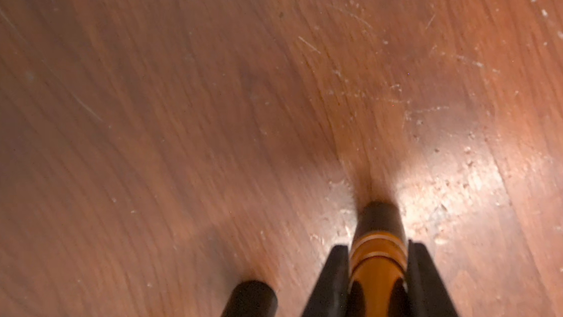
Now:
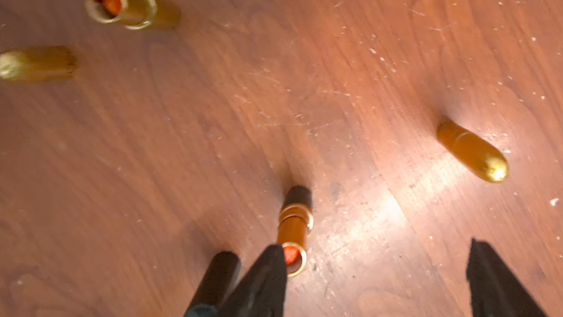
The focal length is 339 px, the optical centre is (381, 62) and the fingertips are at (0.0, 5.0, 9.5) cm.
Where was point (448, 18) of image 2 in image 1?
out of view
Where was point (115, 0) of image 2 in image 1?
out of view
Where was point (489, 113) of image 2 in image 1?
out of view
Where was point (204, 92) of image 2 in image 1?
[251, 25]
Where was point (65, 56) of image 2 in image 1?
out of view
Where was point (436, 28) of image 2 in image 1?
out of view
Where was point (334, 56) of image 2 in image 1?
out of view
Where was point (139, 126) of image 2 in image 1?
[146, 64]
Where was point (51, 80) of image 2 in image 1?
out of view
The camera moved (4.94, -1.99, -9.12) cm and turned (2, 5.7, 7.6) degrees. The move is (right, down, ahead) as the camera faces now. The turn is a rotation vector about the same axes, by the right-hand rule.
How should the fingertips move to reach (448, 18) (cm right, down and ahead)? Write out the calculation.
In image 1: out of view, so can't triangulate
Estimated depth ≈ 24.3 cm
Right of the camera ≈ 4.8 cm
Down from the camera ≈ -2.9 cm
From the fingertips = (right, down, depth) − fingertips = (4.8, -2.9, 24.3) − (0.0, 5.0, 9.5) = (4.8, -7.9, 14.8) cm
If I closed now, would that point be between the fingertips? no
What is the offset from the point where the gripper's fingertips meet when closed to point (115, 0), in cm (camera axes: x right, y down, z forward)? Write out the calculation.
In image 1: out of view, so can't triangulate
Estimated depth ≈ 16.1 cm
Right of the camera = (x − centre x) × depth ÷ focal length = (115 − 381) × 16.1 ÷ 339 = -12.6 cm
Down from the camera = (y − centre y) × depth ÷ focal length = (0 − 62) × 16.1 ÷ 339 = -2.9 cm
From the fingertips = (right, down, depth) − fingertips = (-12.6, -2.9, 16.1) − (0.0, 5.0, 9.5) = (-12.6, -7.9, 6.6) cm
If I closed now, would that point be between the fingertips? no
